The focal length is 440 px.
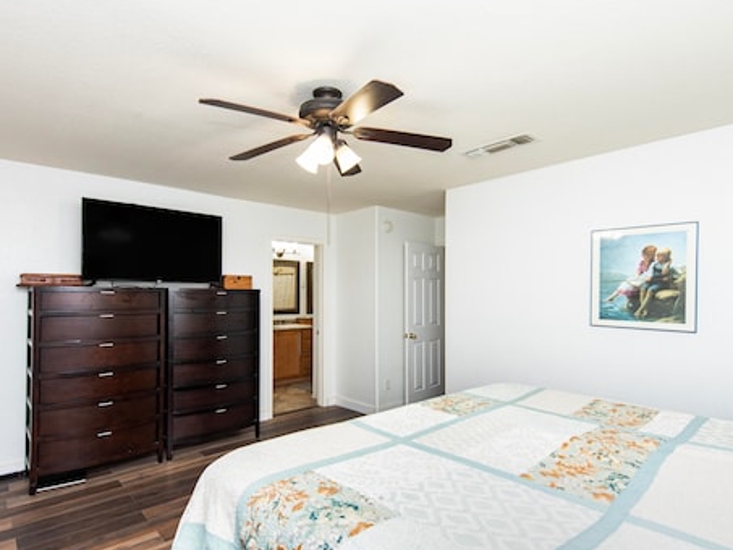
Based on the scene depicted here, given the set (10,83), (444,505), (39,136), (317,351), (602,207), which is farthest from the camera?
(317,351)

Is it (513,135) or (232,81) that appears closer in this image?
(232,81)

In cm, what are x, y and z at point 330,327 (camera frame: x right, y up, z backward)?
(-44, -64, -527)

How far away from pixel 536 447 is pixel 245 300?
9.53 ft

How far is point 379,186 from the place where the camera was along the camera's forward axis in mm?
3960

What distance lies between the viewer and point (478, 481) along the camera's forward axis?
4.71ft

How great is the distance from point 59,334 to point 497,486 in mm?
2975

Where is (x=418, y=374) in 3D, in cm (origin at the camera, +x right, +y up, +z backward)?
(60, -117, -514)

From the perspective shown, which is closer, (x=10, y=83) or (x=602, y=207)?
(x=10, y=83)

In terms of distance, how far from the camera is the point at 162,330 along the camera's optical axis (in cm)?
343

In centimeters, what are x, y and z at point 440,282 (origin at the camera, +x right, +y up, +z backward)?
(92, -10, -554)

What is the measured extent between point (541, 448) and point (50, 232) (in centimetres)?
368

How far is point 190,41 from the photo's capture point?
1.69 m

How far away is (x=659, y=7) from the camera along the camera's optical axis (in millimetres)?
1567

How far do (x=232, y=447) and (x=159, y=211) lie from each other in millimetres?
2139

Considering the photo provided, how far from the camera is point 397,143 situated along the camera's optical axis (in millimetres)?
2062

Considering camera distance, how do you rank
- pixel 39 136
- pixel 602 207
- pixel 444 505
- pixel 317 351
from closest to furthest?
1. pixel 444 505
2. pixel 39 136
3. pixel 602 207
4. pixel 317 351

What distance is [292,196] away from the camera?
4327mm

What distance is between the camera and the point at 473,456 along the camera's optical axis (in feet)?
5.40

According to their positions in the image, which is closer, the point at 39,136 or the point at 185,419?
the point at 39,136

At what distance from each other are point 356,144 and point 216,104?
1.33m

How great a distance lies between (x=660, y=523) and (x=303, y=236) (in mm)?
4249

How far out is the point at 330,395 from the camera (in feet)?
17.2
